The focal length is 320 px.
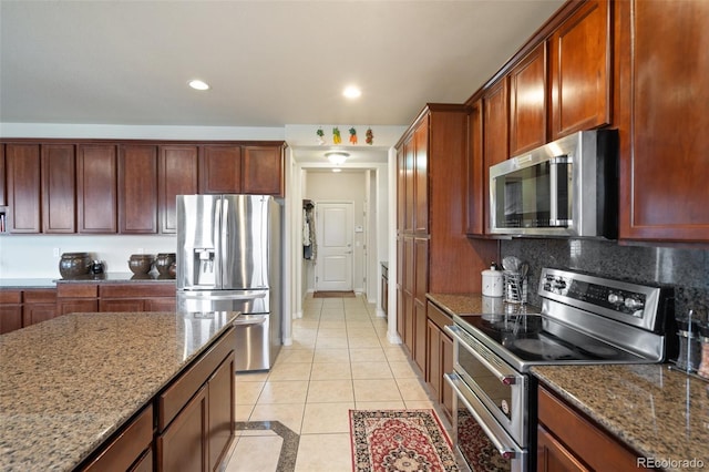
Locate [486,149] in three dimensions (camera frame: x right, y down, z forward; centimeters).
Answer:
(91, -60, 217)

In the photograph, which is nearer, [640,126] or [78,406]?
[78,406]

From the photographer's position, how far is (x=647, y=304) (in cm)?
122

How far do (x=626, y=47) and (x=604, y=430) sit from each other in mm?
1255

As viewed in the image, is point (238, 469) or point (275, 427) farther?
point (275, 427)

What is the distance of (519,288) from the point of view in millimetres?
2189

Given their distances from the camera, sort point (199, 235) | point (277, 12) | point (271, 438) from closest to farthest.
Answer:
point (277, 12), point (271, 438), point (199, 235)

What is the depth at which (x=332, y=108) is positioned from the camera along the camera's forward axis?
10.2ft

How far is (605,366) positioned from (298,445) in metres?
1.77

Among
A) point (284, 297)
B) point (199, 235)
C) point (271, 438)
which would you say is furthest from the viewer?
point (284, 297)

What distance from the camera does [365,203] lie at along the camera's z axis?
6.66 m

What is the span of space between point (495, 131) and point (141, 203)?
11.7ft

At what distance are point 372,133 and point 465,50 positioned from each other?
1.63 metres

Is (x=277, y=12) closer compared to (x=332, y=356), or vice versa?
(x=277, y=12)

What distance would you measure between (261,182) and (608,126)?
9.92 feet

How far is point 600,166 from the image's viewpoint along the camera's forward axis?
3.94ft

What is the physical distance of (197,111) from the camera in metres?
3.22

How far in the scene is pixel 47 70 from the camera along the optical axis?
242 centimetres

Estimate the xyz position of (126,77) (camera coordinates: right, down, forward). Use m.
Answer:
(-1.81, -1.27, 2.52)

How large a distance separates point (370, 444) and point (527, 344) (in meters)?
1.24

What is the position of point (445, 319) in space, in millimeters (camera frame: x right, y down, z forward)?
(601, 550, 2076)

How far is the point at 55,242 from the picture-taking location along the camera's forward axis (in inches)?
145

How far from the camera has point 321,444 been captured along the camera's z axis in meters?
2.04
